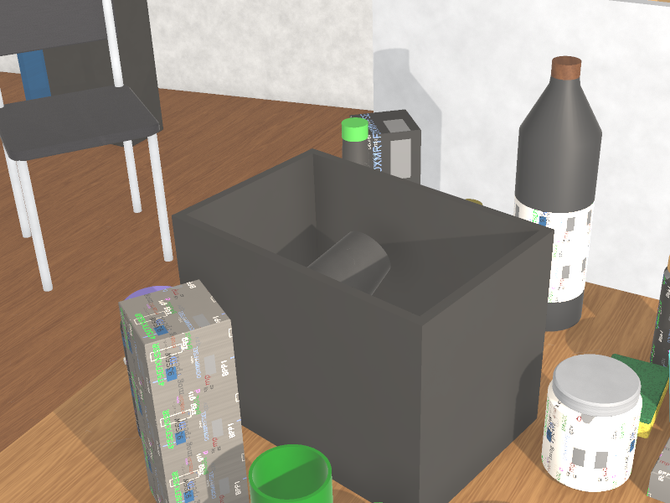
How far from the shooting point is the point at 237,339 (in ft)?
3.064

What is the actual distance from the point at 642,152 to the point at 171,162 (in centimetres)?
261.7

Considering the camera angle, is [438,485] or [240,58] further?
[240,58]

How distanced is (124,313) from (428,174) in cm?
83.0

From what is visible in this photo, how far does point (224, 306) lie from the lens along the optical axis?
0.927m

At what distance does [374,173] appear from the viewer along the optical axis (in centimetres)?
99.2

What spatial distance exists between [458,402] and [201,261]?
278mm

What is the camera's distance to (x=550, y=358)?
107.6cm

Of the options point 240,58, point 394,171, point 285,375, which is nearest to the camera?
point 285,375

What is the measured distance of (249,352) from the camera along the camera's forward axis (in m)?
0.929

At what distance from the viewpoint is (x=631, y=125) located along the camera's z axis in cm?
133.4

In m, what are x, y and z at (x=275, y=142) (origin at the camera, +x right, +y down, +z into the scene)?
(-0.237, -0.438, 3.865)

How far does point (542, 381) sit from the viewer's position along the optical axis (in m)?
1.040

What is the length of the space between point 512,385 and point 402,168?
0.353m

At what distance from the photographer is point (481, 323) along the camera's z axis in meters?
0.826

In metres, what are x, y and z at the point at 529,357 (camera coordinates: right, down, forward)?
(0.187, 0.102, 0.926)

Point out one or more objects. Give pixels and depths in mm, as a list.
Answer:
- bottle [560, 184]: 1027 mm

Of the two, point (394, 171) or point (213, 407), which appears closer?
point (213, 407)
